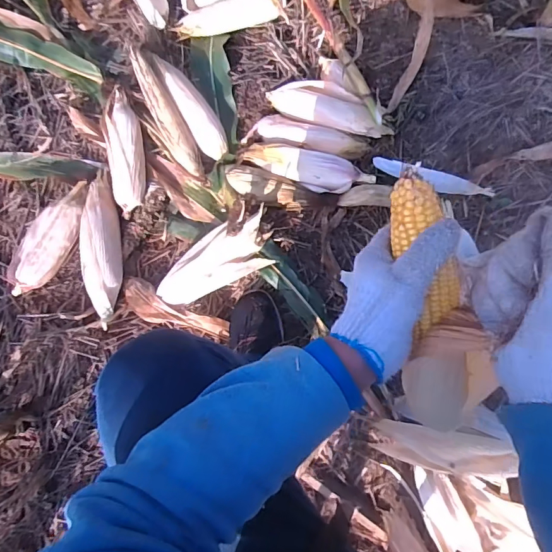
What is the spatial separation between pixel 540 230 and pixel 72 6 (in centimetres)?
110.6

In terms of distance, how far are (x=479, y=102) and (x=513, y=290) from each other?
68.8 centimetres

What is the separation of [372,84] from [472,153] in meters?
0.25

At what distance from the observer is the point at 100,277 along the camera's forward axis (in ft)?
2.69

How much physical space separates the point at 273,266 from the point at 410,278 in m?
0.49

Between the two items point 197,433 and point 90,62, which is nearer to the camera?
point 197,433

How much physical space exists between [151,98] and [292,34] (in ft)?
1.14

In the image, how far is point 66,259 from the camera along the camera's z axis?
2.905 ft

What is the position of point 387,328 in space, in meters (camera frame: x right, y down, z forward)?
(0.084, 0.040, 0.323)

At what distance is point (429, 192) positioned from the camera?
339 mm

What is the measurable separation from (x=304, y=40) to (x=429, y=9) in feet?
0.85

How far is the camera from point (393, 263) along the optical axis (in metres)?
0.34

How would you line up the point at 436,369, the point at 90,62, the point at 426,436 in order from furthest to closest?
the point at 90,62 > the point at 426,436 > the point at 436,369

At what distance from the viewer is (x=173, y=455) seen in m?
0.31

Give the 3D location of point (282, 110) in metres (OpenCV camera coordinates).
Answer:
(0.012, -0.339, 0.875)

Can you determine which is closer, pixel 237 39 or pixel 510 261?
pixel 510 261

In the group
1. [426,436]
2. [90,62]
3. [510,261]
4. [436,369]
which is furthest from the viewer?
[90,62]

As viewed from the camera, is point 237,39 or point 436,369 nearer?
point 436,369

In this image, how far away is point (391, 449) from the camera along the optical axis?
72.7 cm

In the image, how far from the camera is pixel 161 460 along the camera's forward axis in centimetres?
30.7

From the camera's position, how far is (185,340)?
0.40 metres

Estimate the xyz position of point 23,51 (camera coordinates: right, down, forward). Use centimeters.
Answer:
(-55.5, -49.3, 93.7)

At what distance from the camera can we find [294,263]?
83.2cm
